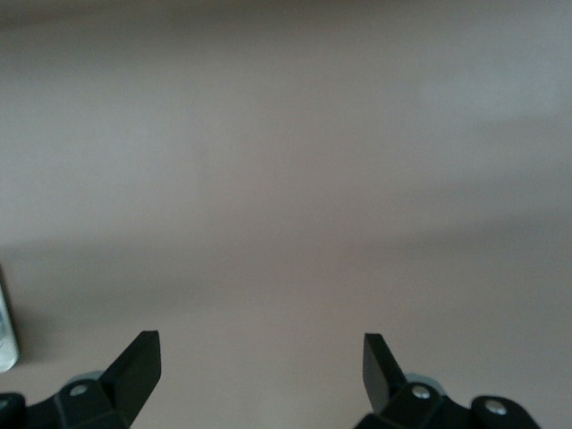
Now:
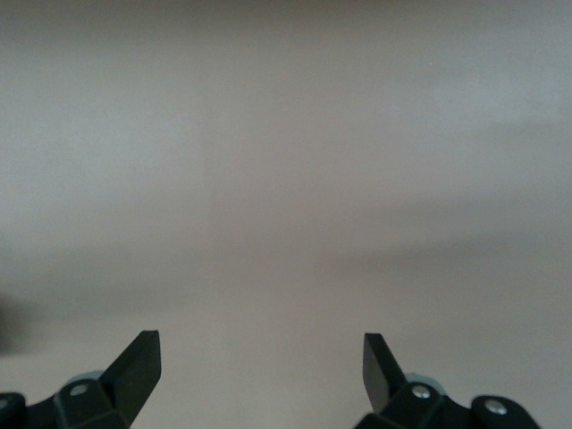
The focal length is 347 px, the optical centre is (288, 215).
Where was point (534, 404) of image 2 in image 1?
[542, 402]
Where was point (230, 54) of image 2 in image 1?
[217, 69]
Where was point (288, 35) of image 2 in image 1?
[273, 46]
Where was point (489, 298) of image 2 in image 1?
[490, 297]
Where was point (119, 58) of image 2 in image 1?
[112, 79]
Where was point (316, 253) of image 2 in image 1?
[312, 258]
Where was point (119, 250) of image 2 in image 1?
[124, 262]
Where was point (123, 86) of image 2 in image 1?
[118, 106]
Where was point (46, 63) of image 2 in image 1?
[46, 89]
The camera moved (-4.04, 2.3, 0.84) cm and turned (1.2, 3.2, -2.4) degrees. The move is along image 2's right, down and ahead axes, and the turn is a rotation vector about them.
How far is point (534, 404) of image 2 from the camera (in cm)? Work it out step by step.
Match in image 1: (542, 402)
Lens distortion: small
Without the rotation = (542, 402) rotated by (-1.2, -3.2, 2.4) degrees = (508, 414)
Shift in x = 508 - 534 = -26 px
Pixels from centre = 508 - 288 = 220 px
Depth = (focal length * move right - pixels from centre * move ahead) / shift = (347 * (-4.04) - 220 * 0.84) / (-26) = (-1401.88 - 184.8) / (-26) = -1586.68 / (-26) = 61.0 cm
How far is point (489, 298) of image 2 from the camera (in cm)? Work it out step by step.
Match in image 1: (490, 297)
Lens distortion: small
Without the rotation = (490, 297) rotated by (-1.2, -3.2, 2.4) degrees = (462, 310)
Shift in x = 462 - 489 = -27 px
Pixels from centre = 462 - 288 = 174 px
Depth = (focal length * move right - pixels from centre * move ahead) / shift = (347 * (-4.04) - 174 * 0.84) / (-27) = (-1401.88 - 146.16) / (-27) = -1548.04 / (-27) = 57.3 cm
